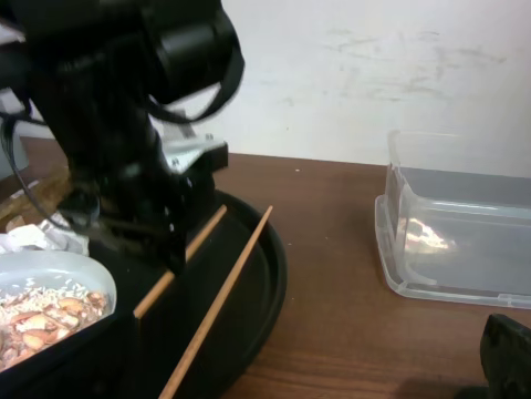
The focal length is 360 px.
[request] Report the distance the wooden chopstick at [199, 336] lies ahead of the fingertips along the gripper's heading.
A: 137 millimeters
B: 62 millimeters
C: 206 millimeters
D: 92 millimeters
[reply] A
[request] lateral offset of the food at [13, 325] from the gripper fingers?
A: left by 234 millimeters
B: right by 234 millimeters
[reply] A
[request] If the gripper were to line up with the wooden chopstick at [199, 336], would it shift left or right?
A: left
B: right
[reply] A
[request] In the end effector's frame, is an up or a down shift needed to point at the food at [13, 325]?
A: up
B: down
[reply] B
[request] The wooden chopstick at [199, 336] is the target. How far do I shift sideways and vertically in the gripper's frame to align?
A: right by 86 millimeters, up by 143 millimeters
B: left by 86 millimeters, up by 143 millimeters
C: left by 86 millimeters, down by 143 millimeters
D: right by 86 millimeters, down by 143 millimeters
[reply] C
